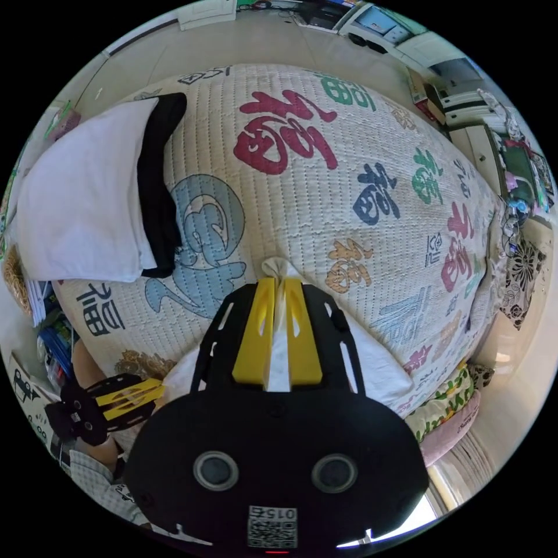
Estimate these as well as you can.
Estimate depth: the surface at 384,213. (in cm) Tell me briefly.

Roughly 16.3 cm from the viewpoint.

Is the surface at 370,316 farther from the camera than the surface at 406,351, or is it the other way around? Answer in a sentence.

The surface at 406,351 is farther.

the depth at the surface at 185,297? (in cm) Tell me briefly.

16.0 cm or so.

Of the surface at 159,300 and the surface at 384,329, which lies nearer to the camera? Answer in a sentence.

That's the surface at 159,300.

depth of the surface at 222,231
(in cm) Answer in a sentence.

The camera is 14.6 cm from the surface at 222,231.

The surface at 370,316 is how far from the surface at 406,351? (in cm) Answer in a sentence.

I'd say 17.4 cm.

